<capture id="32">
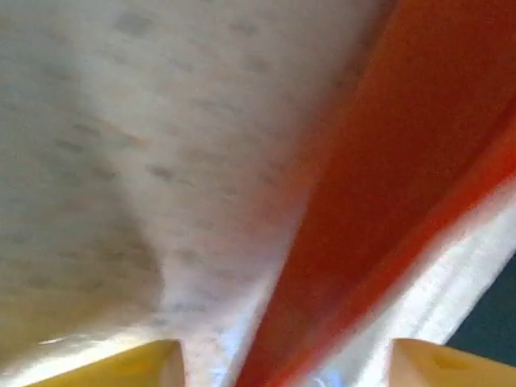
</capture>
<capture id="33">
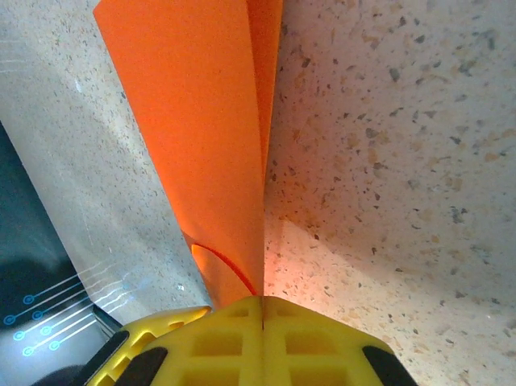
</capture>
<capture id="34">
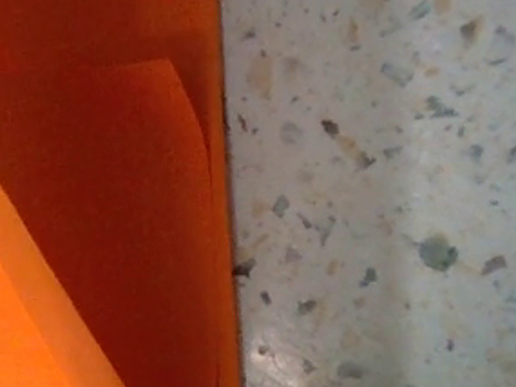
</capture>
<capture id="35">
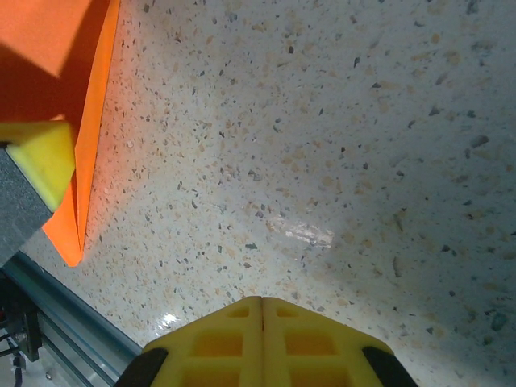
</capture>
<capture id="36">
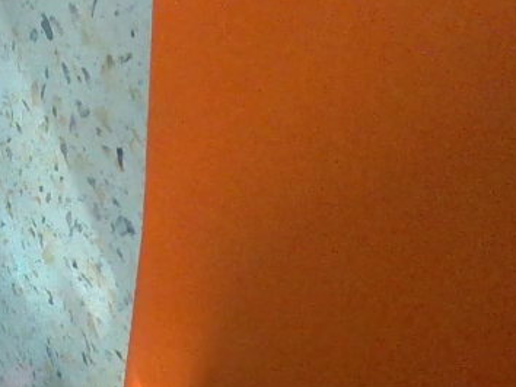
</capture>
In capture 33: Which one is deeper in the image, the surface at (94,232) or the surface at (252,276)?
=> surface at (94,232)
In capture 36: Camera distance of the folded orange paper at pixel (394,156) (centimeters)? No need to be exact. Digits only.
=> 6
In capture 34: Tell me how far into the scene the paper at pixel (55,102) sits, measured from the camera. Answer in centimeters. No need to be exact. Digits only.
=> 9
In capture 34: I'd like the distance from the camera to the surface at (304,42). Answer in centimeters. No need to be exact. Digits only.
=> 8
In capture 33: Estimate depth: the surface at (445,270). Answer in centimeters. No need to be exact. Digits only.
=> 9
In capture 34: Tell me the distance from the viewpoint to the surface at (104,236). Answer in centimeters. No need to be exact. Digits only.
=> 9
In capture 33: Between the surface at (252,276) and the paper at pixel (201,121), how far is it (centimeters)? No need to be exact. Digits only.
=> 6
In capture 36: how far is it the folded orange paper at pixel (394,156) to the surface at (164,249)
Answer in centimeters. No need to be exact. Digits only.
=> 4
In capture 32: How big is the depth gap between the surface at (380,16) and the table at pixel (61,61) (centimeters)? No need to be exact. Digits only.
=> 4
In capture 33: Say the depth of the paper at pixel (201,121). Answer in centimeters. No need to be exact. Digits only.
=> 11
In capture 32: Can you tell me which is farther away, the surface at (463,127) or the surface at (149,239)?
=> surface at (463,127)
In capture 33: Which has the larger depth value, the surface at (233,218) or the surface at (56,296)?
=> surface at (56,296)
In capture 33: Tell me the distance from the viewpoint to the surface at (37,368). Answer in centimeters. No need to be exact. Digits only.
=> 62
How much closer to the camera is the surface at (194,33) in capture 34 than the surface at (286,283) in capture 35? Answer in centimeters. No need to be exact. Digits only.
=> 4
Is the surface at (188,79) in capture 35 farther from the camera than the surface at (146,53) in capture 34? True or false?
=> True
